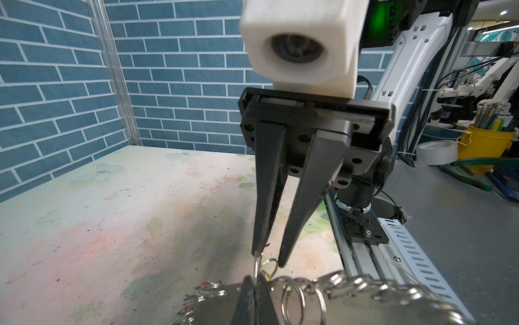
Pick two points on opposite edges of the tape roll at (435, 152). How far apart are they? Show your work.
Physical span: about 7.3 cm
Edge pixels: (435, 141), (438, 165)
Span in pixels = sqrt((438 - 435)^2 + (165 - 141)^2) = 24 px
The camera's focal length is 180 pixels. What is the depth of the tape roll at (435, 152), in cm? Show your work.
Depth = focal length * physical span / span in pixels = 180 * 7.3 / 24 = 54.8 cm
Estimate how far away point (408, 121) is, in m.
0.578
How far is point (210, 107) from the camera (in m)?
0.662
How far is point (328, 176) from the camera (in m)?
0.099
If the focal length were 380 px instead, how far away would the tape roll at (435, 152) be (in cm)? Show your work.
Depth = focal length * physical span / span in pixels = 380 * 7.3 / 24 = 115.6 cm
